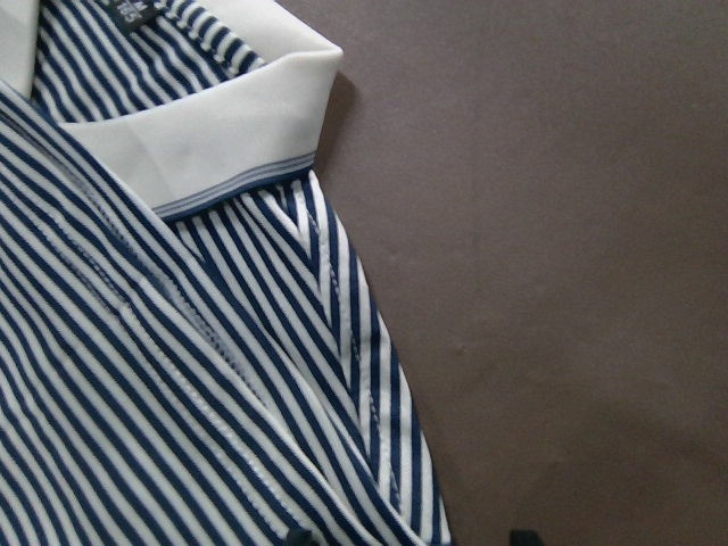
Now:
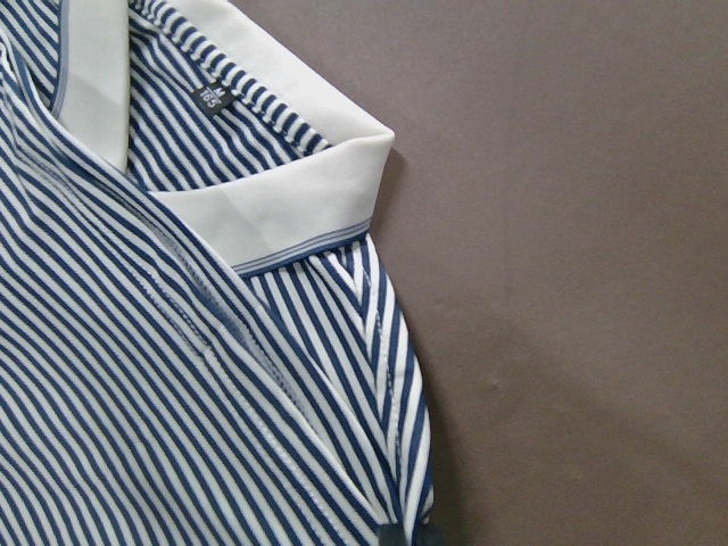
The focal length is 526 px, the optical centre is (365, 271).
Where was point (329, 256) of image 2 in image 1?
[265, 197]
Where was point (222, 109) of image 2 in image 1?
[142, 25]
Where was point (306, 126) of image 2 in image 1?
[239, 43]
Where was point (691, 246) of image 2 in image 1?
[692, 184]
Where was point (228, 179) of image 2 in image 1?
[146, 107]
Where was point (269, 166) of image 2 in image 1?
[194, 91]
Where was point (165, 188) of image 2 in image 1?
[74, 119]
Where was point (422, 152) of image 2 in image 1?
[378, 78]
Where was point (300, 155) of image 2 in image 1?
[231, 77]
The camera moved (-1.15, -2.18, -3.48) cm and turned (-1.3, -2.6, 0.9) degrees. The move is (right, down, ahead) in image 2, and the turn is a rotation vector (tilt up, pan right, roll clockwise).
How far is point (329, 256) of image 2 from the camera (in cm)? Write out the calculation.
In image 1: (265, 197)
Lens distortion: small
With the camera's turn undone = (265, 197) rotated by (1.3, 2.6, -0.9) degrees = (288, 187)
Parallax in y = 187 - 256 = -69 px
Pixels from centre = 187 - 271 = -84 px
Depth = (focal length * move down - pixels from centre * move ahead) / parallax = (526 * (-2.18) - (-84) * (-3.48)) / (-69) = (-1146.68 - 292.32) / (-69) = -1439 / (-69) = 20.9 cm
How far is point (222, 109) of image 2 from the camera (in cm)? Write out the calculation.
In image 1: (142, 25)
Lens distortion: small
With the camera's turn undone = (142, 25) rotated by (1.3, 2.6, -0.9) degrees = (164, 18)
Parallax in y = 18 - 109 = -91 px
Pixels from centre = 18 - 271 = -253 px
Depth = (focal length * move down - pixels from centre * move ahead) / parallax = (526 * (-2.18) - (-253) * (-3.48)) / (-91) = (-1146.68 - 880.44) / (-91) = -2027.12 / (-91) = 22.3 cm
